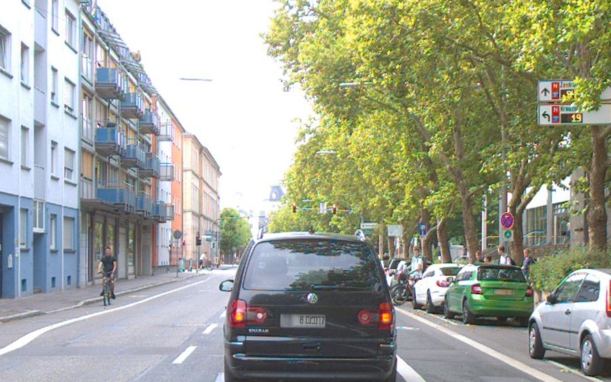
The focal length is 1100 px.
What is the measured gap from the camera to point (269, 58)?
2166 inches

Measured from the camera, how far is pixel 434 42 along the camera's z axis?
1065 inches

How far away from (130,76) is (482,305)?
145 feet

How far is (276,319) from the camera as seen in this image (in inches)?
399

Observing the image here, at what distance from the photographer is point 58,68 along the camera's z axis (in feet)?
146

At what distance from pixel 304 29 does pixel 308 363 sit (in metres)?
42.5

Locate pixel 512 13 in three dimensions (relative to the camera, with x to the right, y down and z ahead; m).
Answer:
(5.54, -4.51, 29.52)

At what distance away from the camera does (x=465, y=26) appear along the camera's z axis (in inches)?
1055

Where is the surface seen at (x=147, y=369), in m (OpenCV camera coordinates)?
(-2.10, 2.26, 14.53)

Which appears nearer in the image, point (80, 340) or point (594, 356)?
point (594, 356)

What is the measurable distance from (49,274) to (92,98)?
42.8 feet

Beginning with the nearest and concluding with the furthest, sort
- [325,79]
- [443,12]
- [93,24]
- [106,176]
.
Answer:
[443,12] < [325,79] < [93,24] < [106,176]

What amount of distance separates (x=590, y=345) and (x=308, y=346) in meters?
6.34

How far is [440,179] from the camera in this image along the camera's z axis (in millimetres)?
58805

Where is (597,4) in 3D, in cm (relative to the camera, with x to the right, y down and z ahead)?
(576, -350, 2176)

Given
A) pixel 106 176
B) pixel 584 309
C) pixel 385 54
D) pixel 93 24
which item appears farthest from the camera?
pixel 106 176

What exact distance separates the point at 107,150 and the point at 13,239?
17733 mm

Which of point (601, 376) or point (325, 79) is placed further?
point (325, 79)

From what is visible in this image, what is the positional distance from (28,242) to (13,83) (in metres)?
5.67

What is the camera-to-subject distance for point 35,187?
1597 inches

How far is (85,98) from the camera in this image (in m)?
52.1

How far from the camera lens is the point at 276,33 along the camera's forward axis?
51580 mm

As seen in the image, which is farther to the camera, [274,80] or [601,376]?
[274,80]
